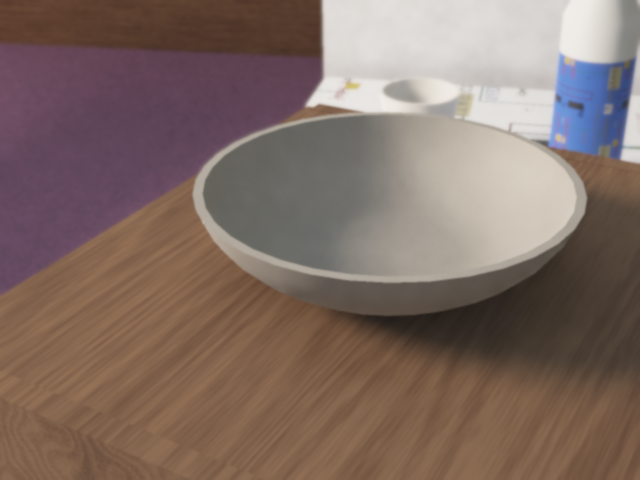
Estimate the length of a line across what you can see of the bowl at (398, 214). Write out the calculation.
Real size ≈ 11.2 cm
Edge pixels: (198, 214), (583, 214)
Size in the image = 583 - 198 = 385 px
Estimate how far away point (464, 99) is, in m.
1.240
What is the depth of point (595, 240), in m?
0.312
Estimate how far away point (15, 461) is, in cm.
25.2
